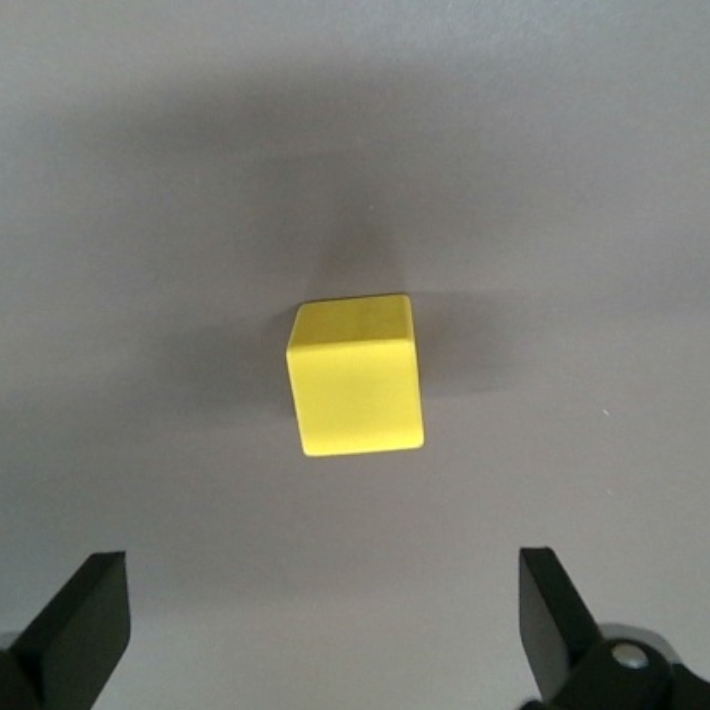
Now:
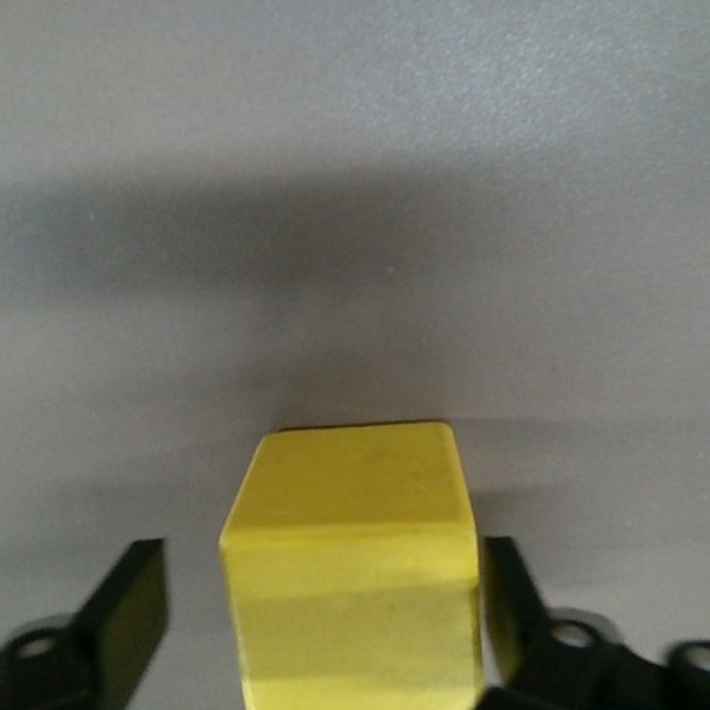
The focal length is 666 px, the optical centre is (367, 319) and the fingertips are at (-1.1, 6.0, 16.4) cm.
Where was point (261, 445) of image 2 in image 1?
[300, 310]
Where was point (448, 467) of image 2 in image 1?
[404, 315]
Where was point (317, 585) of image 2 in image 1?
[336, 374]
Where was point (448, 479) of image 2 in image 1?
[403, 320]
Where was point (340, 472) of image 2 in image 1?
[345, 320]
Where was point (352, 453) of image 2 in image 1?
[351, 311]
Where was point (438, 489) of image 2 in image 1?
[397, 325]
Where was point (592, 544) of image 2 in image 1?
[494, 364]
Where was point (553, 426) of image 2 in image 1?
[474, 295]
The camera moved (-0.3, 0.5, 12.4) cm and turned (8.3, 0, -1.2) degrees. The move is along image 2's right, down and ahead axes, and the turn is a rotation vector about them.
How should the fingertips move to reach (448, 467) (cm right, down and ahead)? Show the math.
Match in image 1: (404, 315)
Lens distortion: small
With the camera's turn undone = (404, 315) rotated by (-8.3, 0, 1.2) degrees = (403, 413)
Parallax in y = 413 − 467 = -54 px
Pixels from centre = 413 − 319 = 94 px
Depth = (focal length × move down − pixels from centre × move ahead) ÷ parallax = (666 × 0.5 − 94 × 12.4) ÷ (-54) = (333 − 1165.6) ÷ (-54) = -832.6 ÷ (-54) = 15.4 cm
Right of the camera = (x − centre x) × depth ÷ focal length = (448 − 367) × 15.4 ÷ 666 = 1.9 cm
Down from the camera = (y − centre y) × depth ÷ focal length = (467 − 319) × 15.4 ÷ 666 = 3.4 cm
Offset = (right, down, depth) − fingertips = (1.9, 3.4, 15.4) − (-1.1, 6.0, 16.4) = (3.0, -2.6, -1.0) cm
Is that point where the fingertips would close? no
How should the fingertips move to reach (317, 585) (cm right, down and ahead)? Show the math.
Match in image 1: (336, 374)
Lens distortion: small
With the camera's turn undone = (336, 374) rotated by (-8.3, 0, 1.2) degrees = (333, 472)
Parallax in y = 472 − 585 = -113 px
Pixels from centre = 472 − 319 = 153 px
Depth = (focal length × move down − pixels from centre × move ahead) ÷ parallax = (666 × 0.5 − 153 × 12.4) ÷ (-113) = (333 − 1897.2) ÷ (-113) = -1564.2 ÷ (-113) = 13.8 cm
Right of the camera = (x − centre x) × depth ÷ focal length = (317 − 367) × 13.8 ÷ 666 = -1.0 cm
Down from the camera = (y − centre y) × depth ÷ focal length = (585 − 319) × 13.8 ÷ 666 = 5.5 cm
Offset = (right, down, depth) − fingertips = (-1.0, 5.5, 13.8) − (-1.1, 6.0, 16.4) = (0.1, -0.5, -2.6) cm
Is that point where the fingertips would close? yes
